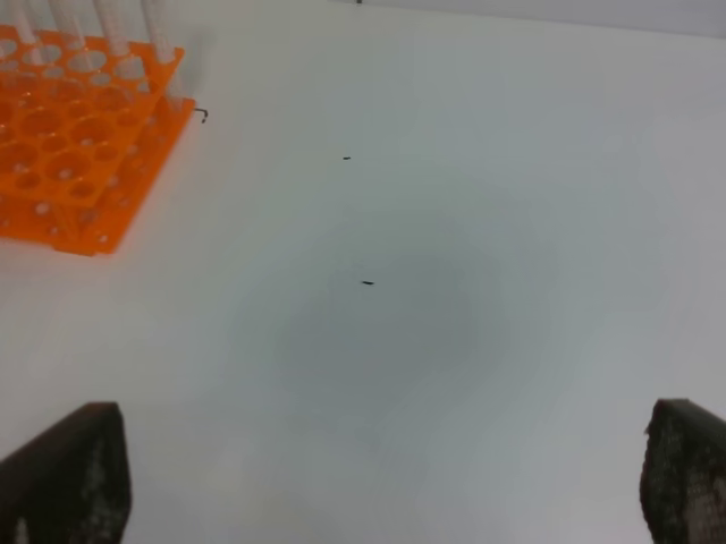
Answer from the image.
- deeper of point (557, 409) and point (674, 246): point (674, 246)
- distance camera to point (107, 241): 47 cm
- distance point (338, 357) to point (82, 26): 32 cm
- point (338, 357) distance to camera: 44 cm
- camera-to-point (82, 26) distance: 52 cm
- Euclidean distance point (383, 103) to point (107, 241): 26 cm
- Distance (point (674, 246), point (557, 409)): 17 cm
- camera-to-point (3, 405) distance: 41 cm
